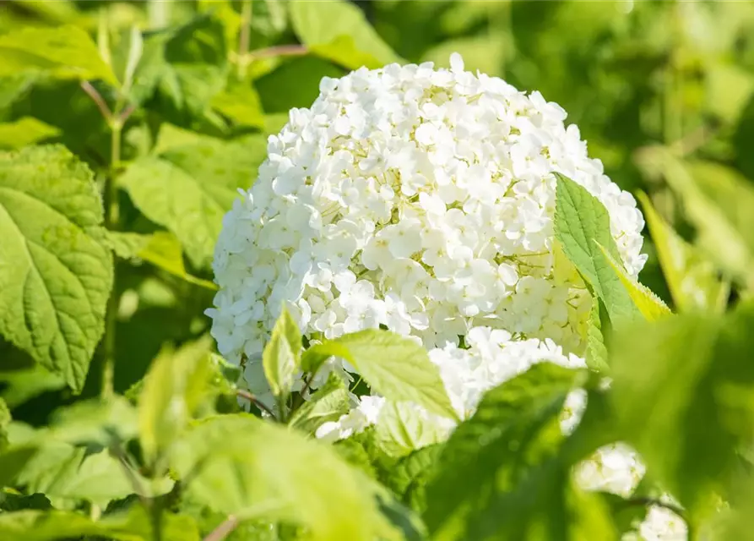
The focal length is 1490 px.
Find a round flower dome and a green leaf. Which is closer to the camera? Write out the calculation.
Round flower dome: at (413, 214), depth ~ 72.8 cm
Green leaf: at (387, 368), depth ~ 61.4 cm
Depths: 61.4 < 72.8
Closer: green leaf
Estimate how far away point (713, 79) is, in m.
1.36
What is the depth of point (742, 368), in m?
0.49
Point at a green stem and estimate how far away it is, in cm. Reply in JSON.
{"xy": [111, 226], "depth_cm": 92.2}
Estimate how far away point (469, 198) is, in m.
0.74
